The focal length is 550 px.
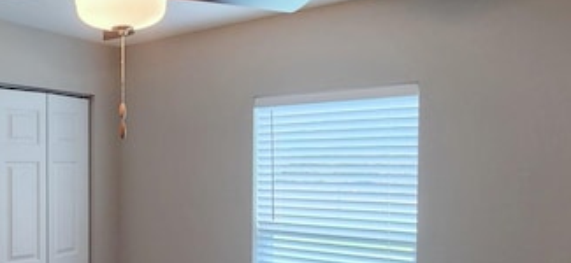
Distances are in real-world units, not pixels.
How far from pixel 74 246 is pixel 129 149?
28.0 inches

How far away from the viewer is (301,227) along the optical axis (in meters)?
2.88

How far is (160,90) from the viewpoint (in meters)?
3.35

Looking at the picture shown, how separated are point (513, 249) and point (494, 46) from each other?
0.83 metres

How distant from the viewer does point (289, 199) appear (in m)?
2.93

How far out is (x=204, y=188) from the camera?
3151 millimetres

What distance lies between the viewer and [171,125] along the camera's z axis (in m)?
3.29

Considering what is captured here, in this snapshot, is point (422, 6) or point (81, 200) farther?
point (81, 200)

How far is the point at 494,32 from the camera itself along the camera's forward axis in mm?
2486

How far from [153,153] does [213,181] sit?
0.49 meters

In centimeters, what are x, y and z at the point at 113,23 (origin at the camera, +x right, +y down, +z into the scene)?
(-45, -28, 140)

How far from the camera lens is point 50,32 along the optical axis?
10.1 ft

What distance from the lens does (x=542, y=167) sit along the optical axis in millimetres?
2371

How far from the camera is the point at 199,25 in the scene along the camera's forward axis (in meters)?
3.10

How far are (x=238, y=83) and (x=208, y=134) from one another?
1.12ft

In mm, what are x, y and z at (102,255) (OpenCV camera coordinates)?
(-1179, 802, 3379)

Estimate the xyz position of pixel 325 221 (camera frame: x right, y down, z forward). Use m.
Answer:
(0.19, 0.46, 2.82)

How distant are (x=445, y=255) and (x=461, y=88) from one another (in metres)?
0.72

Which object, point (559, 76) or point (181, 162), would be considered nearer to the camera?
point (559, 76)

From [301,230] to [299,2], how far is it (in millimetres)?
1417
